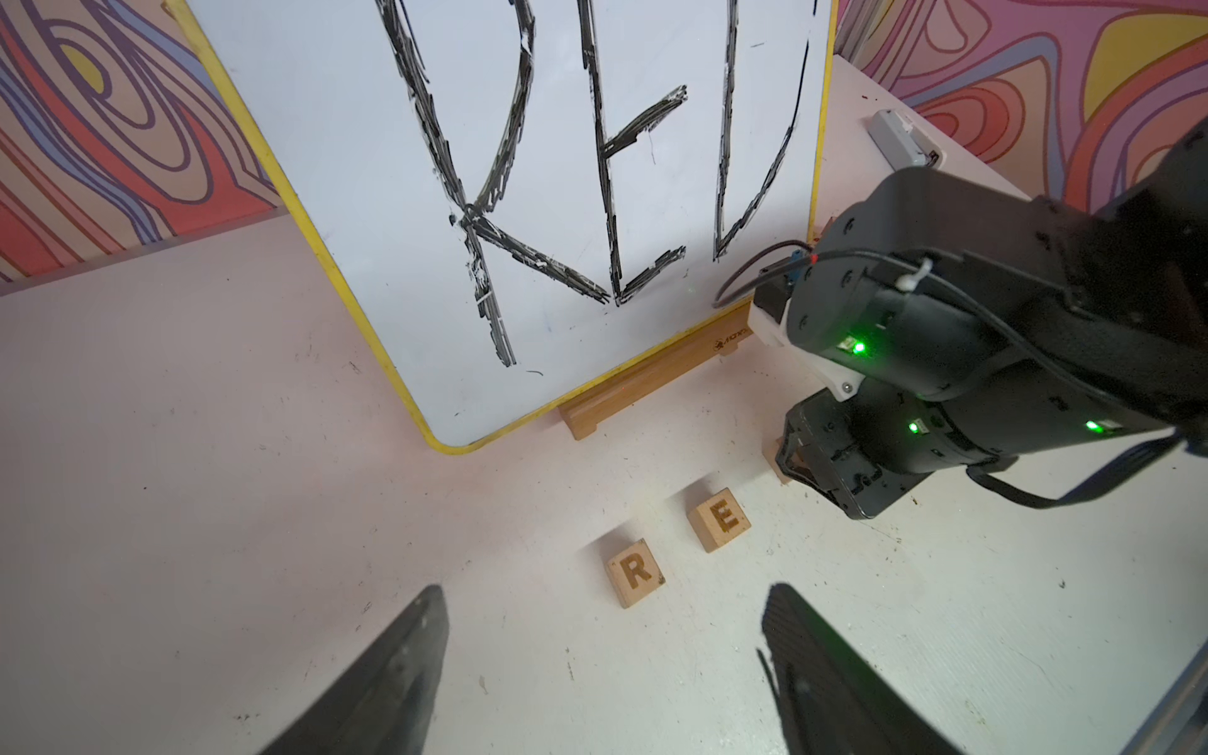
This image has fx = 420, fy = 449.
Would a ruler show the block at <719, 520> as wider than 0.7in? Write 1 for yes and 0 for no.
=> 1
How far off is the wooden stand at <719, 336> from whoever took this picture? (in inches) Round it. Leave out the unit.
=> 14
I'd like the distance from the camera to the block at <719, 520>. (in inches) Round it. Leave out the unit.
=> 12
